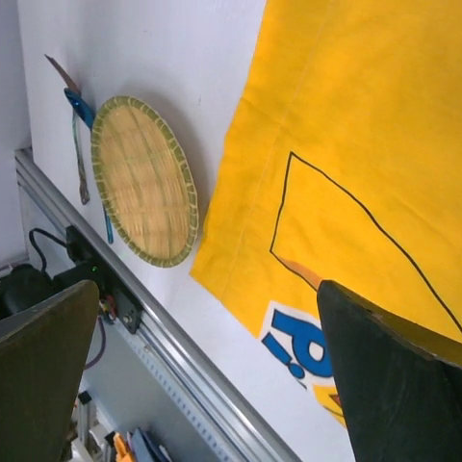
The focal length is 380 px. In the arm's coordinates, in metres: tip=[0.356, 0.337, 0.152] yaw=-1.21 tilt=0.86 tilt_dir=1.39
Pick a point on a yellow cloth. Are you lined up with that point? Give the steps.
Yellow cloth: pixel (372, 175)
Where the gripper would land if it went straight down: (361, 198)
Error right in the picture ≈ 0.004 m
Error up in the picture ≈ 0.016 m
Picture right, in the arm's axes = (cos(yaw), sin(yaw)) = (cos(-1.21), sin(-1.21)) = (0.353, -0.936)
Picture up, in the arm's axes = (-sin(yaw), cos(yaw)) = (0.936, 0.353)
Move = error right × picture right + error up × picture up = 0.004 × (0.353, -0.936) + 0.016 × (0.936, 0.353) = (0.016, 0.002) m
New position = tip + move = (0.356, 0.337) + (0.016, 0.002) = (0.372, 0.339) m
Length of the move = √(0.016² + 0.002²) = 0.016 m
Lined up (within 0.02 m)? 0.016 < 0.02, so yes
